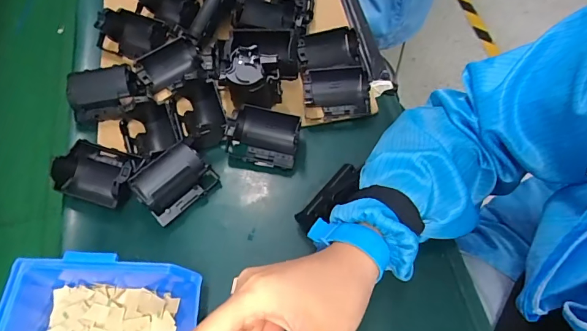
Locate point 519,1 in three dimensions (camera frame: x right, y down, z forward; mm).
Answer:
(835, -606, 1495)

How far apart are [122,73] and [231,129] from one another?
13.5 centimetres

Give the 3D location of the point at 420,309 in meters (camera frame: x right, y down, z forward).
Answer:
(0.111, 0.126, 0.354)

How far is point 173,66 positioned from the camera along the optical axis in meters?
0.475

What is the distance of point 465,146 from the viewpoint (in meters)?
0.362

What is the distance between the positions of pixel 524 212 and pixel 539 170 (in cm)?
19.0

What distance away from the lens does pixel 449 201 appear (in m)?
0.335

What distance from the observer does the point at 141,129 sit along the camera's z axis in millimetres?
434

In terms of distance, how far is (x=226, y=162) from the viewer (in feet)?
1.409

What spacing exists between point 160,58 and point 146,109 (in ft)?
0.240

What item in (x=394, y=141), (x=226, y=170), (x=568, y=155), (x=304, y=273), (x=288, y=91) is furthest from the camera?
(x=288, y=91)

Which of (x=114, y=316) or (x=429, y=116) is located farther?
(x=429, y=116)

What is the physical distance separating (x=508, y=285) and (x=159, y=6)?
1.760ft

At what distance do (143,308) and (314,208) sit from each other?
0.540 feet

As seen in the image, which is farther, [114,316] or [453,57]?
[453,57]

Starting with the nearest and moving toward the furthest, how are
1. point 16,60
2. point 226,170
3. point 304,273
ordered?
point 304,273, point 226,170, point 16,60

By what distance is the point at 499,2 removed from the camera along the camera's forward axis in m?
1.482

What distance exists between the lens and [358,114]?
17.39 inches

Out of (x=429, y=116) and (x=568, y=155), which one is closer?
(x=568, y=155)

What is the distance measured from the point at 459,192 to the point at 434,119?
0.082 meters

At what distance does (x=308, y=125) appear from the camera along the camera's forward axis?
44.1 cm

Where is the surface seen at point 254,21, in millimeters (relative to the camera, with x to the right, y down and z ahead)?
(-45, -167, 473)

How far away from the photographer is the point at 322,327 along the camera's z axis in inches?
9.68
